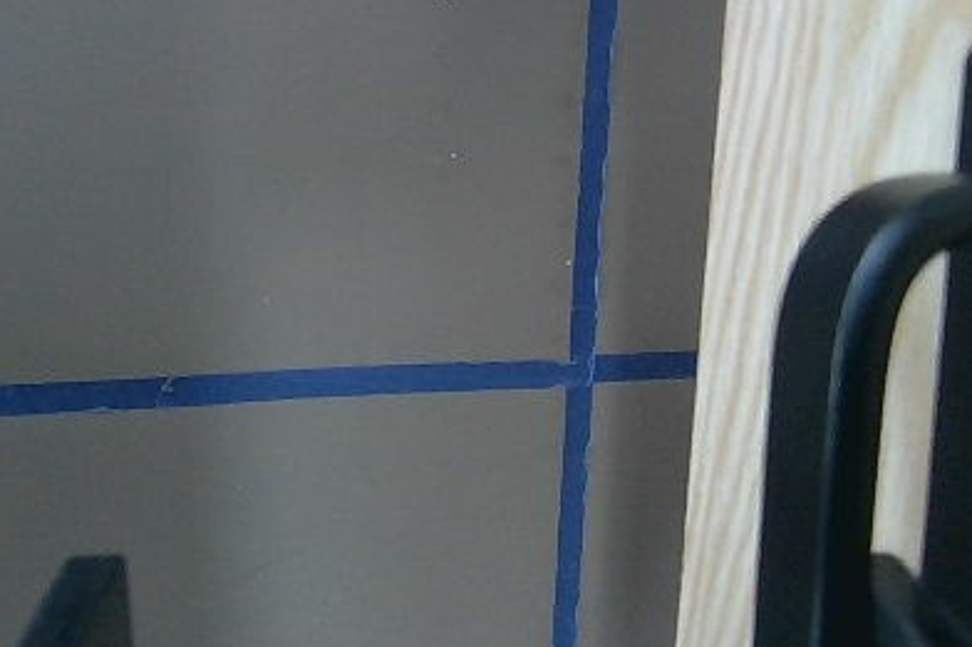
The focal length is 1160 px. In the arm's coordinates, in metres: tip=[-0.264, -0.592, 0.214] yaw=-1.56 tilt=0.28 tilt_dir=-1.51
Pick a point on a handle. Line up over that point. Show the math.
Handle: pixel (812, 529)
Going straight down, the gripper lands at: (257, 304)
Offset right in the image ≈ 0.028 m
Offset up in the image ≈ 0.018 m (as if seen from straight overhead; perspective puts the point's pixel below the landing spot)
Image right, in the arm's axes = (cos(yaw), sin(yaw)) = (cos(-1.56), sin(-1.56)) = (0.011, -1.000)
Image up, in the arm's axes = (-sin(yaw), cos(yaw)) = (1.000, 0.011)
Move = offset right × image right + offset up × image up = 0.028 × (0.011, -1.000) + 0.018 × (1.000, 0.011) = (0.018, -0.028) m
Goal = tip + move = (-0.264, -0.592) + (0.018, -0.028) = (-0.246, -0.620) m
Length of the move = √(0.018² + (-0.028)²) = 0.033 m
Lined up already (within 0.02 m)? 0.033 ≥ 0.02, so no
